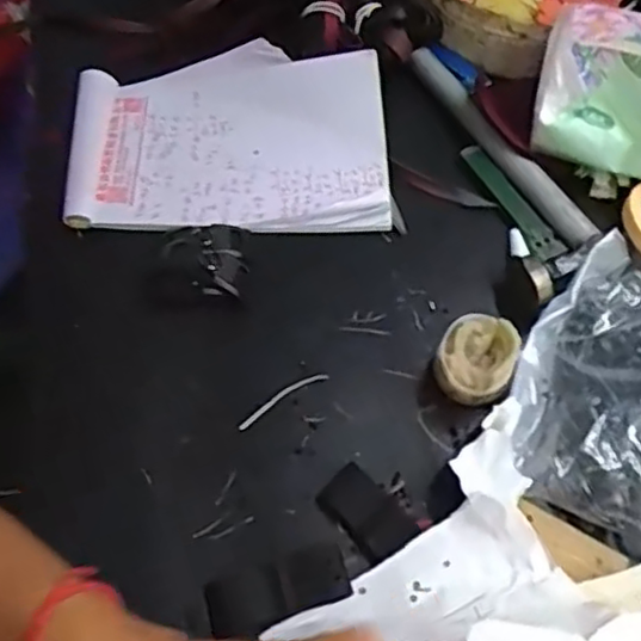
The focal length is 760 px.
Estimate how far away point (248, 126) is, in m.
0.509
